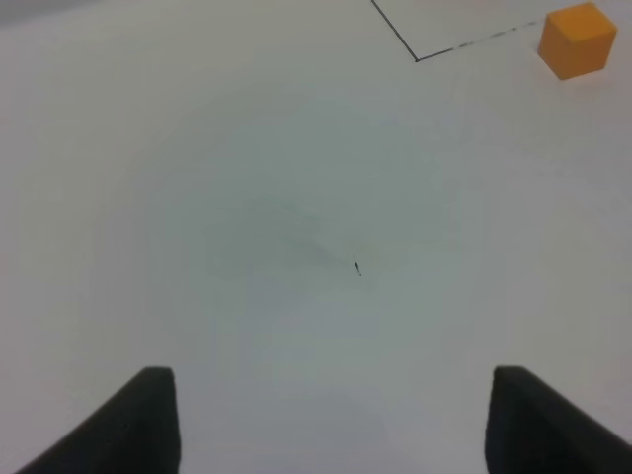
[request] Give me the fingertip distance to the orange block. In inches, please. Digits only.
[reply] 17.2
